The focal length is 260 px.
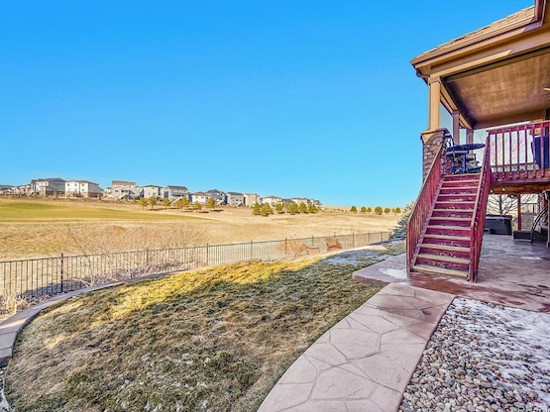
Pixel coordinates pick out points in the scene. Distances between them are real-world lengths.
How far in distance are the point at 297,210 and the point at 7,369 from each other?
46.1 meters

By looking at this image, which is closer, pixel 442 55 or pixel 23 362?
pixel 23 362

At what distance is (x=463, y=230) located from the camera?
535 cm

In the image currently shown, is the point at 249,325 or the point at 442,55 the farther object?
the point at 442,55

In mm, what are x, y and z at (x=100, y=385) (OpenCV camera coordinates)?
(-1610, 1654, 2292)

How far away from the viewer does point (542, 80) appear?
796 centimetres

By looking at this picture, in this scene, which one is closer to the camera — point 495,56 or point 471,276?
point 471,276

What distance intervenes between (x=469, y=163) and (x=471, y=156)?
36cm

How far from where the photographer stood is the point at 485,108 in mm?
10179

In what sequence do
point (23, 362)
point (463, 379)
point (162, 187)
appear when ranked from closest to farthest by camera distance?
1. point (463, 379)
2. point (23, 362)
3. point (162, 187)

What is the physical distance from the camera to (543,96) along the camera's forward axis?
352 inches

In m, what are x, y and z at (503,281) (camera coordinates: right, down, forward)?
(3.81, 1.28, 4.49)

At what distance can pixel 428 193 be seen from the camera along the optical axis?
6.11m

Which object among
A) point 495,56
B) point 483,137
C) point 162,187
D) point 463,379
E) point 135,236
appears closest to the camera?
point 463,379

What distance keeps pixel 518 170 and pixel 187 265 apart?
413 inches

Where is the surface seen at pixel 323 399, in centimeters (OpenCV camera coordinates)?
(33, 134, 179)

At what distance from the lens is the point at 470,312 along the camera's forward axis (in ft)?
10.8

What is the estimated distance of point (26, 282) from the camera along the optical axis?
7.76 meters

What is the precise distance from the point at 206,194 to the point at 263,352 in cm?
7946

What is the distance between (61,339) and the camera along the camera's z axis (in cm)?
328

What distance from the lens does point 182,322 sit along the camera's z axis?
3.43 meters

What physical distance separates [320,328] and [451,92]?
947cm

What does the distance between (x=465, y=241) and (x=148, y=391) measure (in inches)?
225
